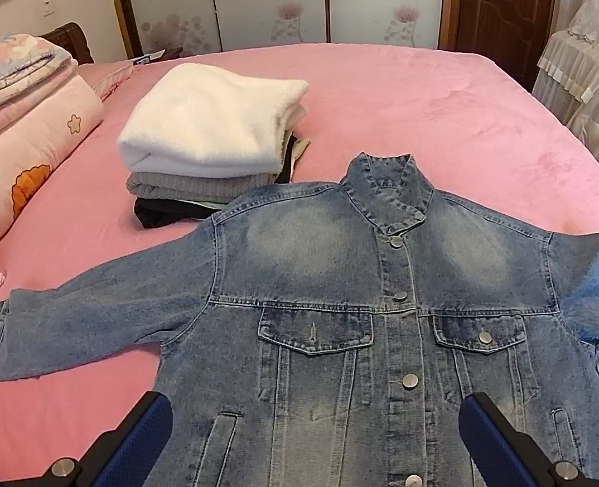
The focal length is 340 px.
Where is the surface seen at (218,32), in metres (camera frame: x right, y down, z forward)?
(-0.516, -1.383, 1.880)

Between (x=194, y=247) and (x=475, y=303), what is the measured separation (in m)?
0.380

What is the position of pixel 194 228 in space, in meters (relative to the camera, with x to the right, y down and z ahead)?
(-0.163, -0.026, 0.521)

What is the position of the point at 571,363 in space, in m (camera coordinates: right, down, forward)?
(0.329, 0.130, 0.300)

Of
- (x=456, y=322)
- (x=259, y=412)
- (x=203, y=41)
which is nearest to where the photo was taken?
(x=259, y=412)

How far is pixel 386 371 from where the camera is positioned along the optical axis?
1.074ft

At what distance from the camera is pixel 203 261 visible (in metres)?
0.449

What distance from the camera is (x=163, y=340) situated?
35.8cm

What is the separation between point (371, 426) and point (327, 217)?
297 mm

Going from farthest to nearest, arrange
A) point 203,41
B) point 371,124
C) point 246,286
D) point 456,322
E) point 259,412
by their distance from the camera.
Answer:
point 203,41 > point 371,124 > point 246,286 > point 456,322 > point 259,412

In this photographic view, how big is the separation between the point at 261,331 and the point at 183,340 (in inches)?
3.57

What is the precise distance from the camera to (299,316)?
1.249 ft

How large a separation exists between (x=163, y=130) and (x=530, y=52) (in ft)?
9.803

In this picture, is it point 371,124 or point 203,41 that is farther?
point 203,41

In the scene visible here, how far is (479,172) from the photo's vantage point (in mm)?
572

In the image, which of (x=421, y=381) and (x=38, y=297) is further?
(x=38, y=297)

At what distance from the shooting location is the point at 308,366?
0.339 meters

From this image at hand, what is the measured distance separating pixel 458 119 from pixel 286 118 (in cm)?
47.7

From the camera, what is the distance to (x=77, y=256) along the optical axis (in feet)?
1.664

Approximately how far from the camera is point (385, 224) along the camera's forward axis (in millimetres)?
480

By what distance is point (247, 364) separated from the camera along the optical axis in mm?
348

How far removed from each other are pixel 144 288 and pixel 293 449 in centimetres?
29.2

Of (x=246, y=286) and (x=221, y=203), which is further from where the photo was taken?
(x=221, y=203)
